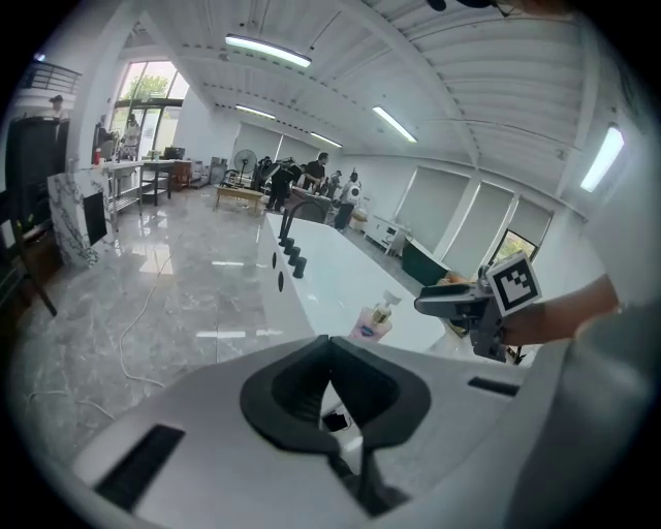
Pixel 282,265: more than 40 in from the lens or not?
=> no
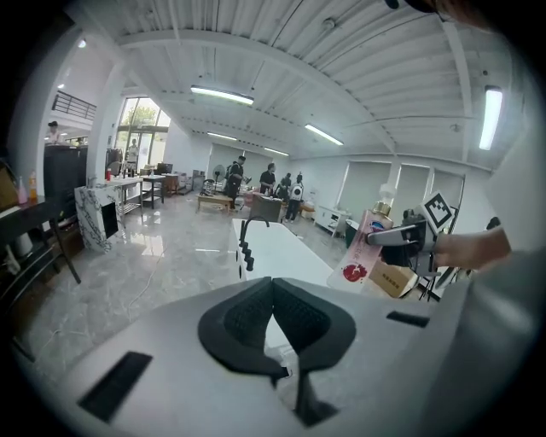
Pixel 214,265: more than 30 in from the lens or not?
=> yes
